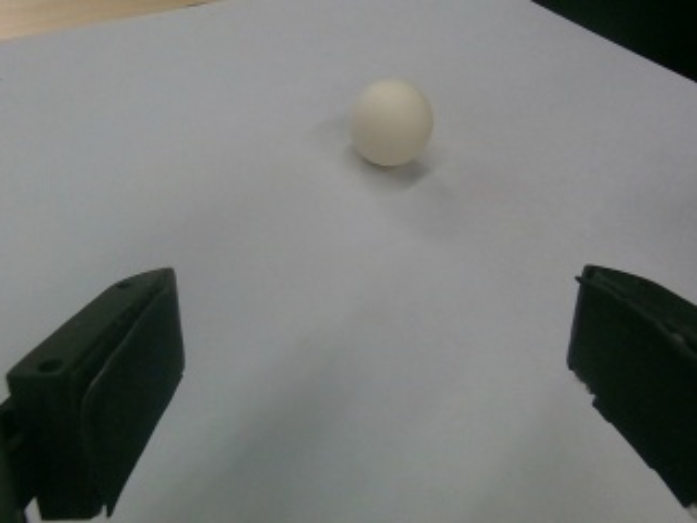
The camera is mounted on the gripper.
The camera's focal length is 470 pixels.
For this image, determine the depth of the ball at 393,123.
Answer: The camera depth at the ball at 393,123 is 8.3 inches.
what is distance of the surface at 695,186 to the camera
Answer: The camera is separated from the surface at 695,186 by 11.1 inches.
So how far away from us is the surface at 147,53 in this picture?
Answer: In this image, the depth of the surface at 147,53 is roughly 10.4 inches.
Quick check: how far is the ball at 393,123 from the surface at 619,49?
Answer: The segment joining the ball at 393,123 and the surface at 619,49 has a length of 11.7 inches.
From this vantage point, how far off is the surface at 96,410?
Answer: Looking through the camera, the surface at 96,410 is about 2.6 inches away.
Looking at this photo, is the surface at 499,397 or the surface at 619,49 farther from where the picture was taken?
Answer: Comparing how far the surface at 499,397 and the surface at 619,49 are from the camera, the farther is the surface at 619,49.
